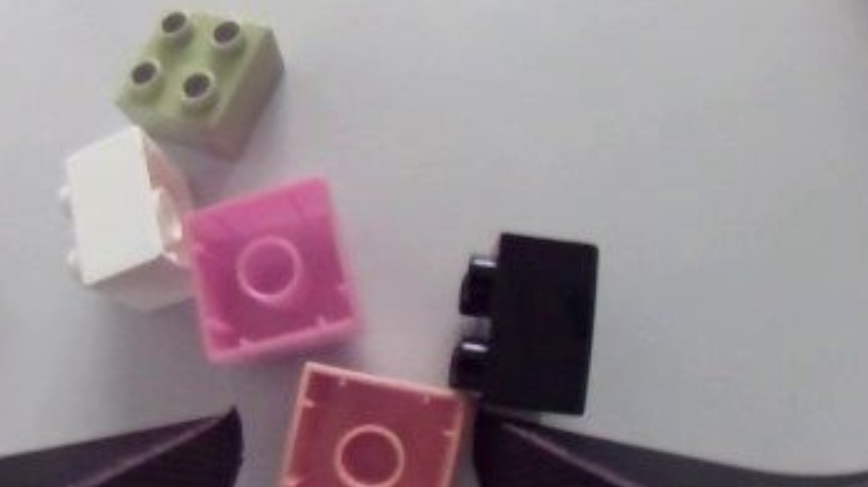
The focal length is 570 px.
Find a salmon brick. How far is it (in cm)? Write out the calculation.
Location: (370, 468)
Edges: (289, 441), (453, 476)
Apparent span = √((453 − 289)² + (476 − 441)²) = 168 px
Physical span ≈ 3.2 cm
Distance = focal length × physical span / apparent span = 570 × 3.2 / 168 = 10.9 cm
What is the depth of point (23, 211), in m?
0.15
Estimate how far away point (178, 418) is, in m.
0.13
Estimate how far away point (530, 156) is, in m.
0.14
